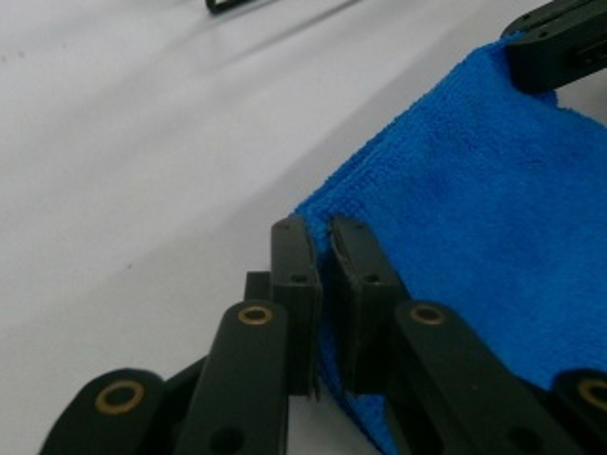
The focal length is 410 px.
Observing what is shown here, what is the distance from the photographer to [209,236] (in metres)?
0.13

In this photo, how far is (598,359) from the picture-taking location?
13.2 cm

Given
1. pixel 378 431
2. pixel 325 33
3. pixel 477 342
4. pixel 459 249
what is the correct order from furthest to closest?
pixel 325 33
pixel 459 249
pixel 378 431
pixel 477 342

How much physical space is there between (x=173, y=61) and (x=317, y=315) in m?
0.13

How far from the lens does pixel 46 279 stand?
113 millimetres

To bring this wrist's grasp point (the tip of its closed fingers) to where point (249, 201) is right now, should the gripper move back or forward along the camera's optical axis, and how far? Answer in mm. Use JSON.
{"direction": "forward", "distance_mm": 29}

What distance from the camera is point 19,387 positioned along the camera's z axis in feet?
0.33

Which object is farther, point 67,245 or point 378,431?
point 67,245

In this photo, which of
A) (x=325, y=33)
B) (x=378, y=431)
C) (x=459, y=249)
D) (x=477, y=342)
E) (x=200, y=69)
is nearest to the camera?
(x=477, y=342)

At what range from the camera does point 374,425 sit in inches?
3.67

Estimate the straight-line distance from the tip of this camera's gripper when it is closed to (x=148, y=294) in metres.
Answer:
0.05

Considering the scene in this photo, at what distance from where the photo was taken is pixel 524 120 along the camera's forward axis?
16.8 centimetres

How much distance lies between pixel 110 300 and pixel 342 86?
4.93 inches

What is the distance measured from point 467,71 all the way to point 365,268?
0.12 m

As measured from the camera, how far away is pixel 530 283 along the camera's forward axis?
145 mm

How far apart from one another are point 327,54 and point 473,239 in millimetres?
102

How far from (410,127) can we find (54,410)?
0.442 feet

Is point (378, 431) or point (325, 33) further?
point (325, 33)

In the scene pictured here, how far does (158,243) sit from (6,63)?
0.296ft

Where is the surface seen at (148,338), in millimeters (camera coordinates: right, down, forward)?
(-44, 31, 113)

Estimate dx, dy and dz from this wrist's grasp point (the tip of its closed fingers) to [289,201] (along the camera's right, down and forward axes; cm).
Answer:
(-0.7, -1.1, 3.3)

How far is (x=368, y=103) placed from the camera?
0.580ft

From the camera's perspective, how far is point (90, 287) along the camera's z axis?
0.12 metres

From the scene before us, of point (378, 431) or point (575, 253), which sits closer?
point (378, 431)

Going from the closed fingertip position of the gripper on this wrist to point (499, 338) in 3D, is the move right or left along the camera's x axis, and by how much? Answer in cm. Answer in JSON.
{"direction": "right", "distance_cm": 5.6}

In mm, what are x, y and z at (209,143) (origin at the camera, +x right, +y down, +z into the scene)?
(-34, -31, 147)

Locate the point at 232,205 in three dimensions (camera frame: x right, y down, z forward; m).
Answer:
(-0.024, -0.007, 0.139)
